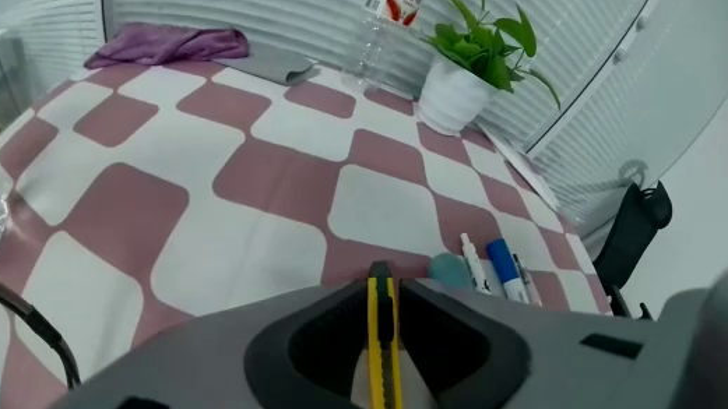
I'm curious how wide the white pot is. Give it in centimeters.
roughly 8.5 cm
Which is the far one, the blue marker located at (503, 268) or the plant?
the plant
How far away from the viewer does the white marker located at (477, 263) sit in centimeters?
roughly 15.3 cm
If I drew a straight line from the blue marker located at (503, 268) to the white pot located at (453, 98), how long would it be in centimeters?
roughly 21.1 cm
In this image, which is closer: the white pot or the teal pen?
the teal pen
